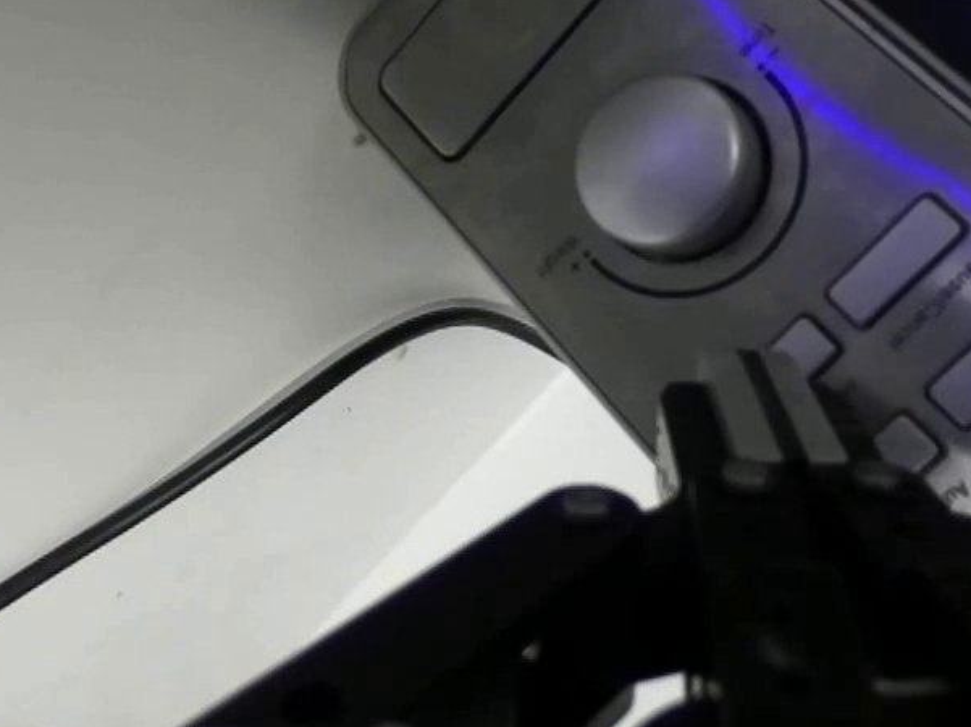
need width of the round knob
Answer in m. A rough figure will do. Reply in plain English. For the round knob, the width is 0.03 m.
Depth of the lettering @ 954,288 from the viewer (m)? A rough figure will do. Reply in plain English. Judging by eye, the lettering @ 954,288 is 0.17 m from the camera.
